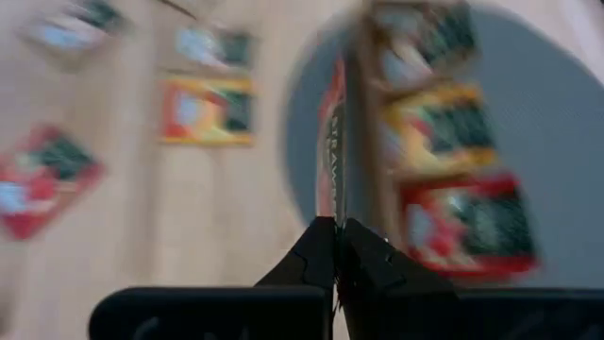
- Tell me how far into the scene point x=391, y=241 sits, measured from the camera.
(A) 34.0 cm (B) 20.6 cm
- (B) 20.6 cm
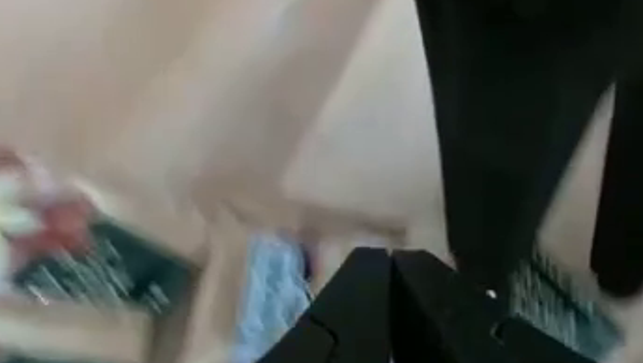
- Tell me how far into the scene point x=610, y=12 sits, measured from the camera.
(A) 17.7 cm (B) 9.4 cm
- (B) 9.4 cm
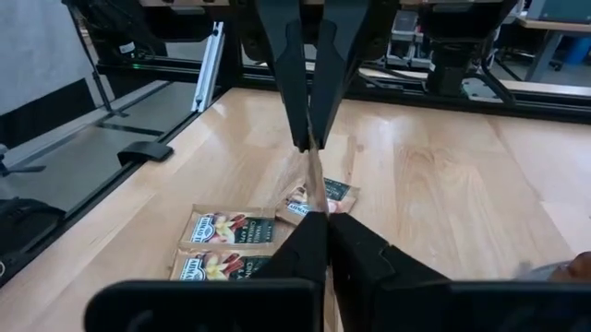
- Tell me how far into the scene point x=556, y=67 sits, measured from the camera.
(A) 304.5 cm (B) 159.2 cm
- (A) 304.5 cm
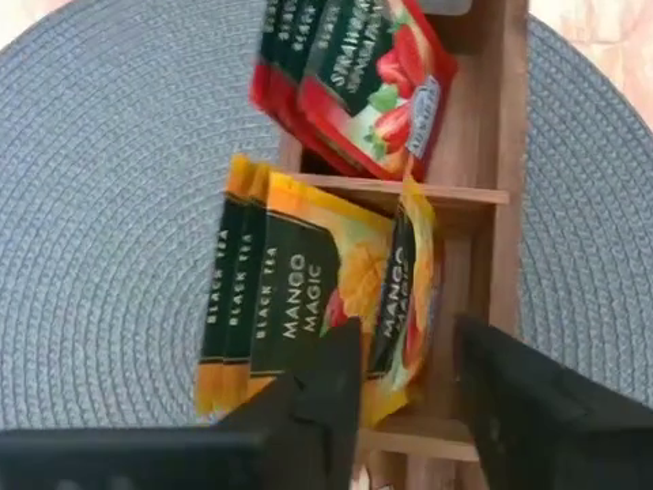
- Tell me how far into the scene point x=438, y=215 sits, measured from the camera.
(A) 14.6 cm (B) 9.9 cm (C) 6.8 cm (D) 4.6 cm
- (A) 14.6 cm
